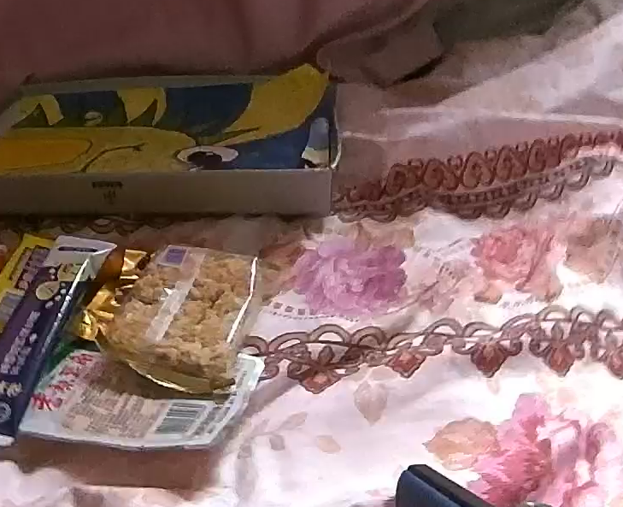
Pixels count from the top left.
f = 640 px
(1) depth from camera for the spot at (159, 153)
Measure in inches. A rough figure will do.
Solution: The depth is 23 inches.
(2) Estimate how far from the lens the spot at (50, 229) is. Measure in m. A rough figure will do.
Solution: About 0.49 metres.
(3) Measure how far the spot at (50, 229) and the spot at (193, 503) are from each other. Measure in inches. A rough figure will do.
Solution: About 12 inches, straight-line.
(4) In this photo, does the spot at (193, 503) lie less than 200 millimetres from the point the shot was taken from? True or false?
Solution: false
